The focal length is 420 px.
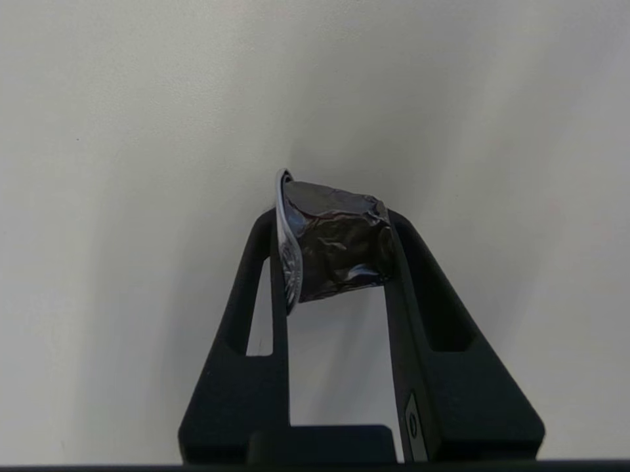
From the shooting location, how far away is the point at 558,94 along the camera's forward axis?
11.3 centimetres

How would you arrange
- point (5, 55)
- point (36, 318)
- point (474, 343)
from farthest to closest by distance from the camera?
point (36, 318)
point (5, 55)
point (474, 343)

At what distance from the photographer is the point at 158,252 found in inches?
5.00

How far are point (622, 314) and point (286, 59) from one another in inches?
5.28

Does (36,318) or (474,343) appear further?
(36,318)

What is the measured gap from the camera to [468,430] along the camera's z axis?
0.06m

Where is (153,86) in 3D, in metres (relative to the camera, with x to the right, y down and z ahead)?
(-0.042, -0.039, 0.108)

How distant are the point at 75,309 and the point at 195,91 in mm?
81

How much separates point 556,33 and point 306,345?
113mm

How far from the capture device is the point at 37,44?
10.4cm

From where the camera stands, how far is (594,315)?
0.14m

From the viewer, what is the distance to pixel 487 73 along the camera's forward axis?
0.361 feet

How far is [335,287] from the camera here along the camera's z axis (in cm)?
9.7

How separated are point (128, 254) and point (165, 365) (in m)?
0.04

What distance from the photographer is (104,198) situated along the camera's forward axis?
0.393 ft

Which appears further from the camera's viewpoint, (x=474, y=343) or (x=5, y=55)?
(x=5, y=55)

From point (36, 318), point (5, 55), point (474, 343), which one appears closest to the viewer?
point (474, 343)

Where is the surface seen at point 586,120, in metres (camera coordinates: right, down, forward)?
(0.073, -0.031, 0.116)

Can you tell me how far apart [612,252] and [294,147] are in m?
0.10

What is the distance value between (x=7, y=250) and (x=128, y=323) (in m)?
0.04

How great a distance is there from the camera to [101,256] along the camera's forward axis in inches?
5.00

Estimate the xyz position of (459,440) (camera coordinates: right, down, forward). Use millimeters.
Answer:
(22, 30, 63)

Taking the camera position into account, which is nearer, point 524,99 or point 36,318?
point 524,99
